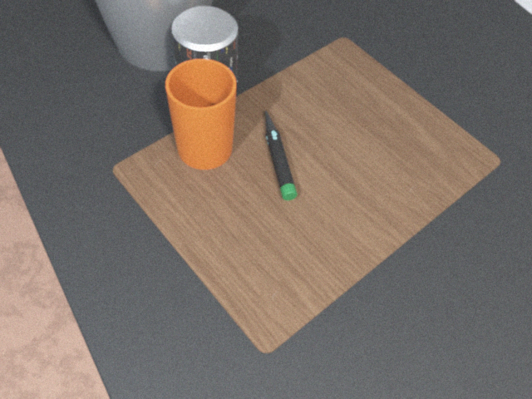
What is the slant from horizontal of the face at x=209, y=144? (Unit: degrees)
88
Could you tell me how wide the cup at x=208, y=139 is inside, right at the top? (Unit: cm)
6.6
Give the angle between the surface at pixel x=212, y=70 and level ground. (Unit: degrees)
89
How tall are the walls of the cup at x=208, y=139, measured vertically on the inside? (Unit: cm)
9.8
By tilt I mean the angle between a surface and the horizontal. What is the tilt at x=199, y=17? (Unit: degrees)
0
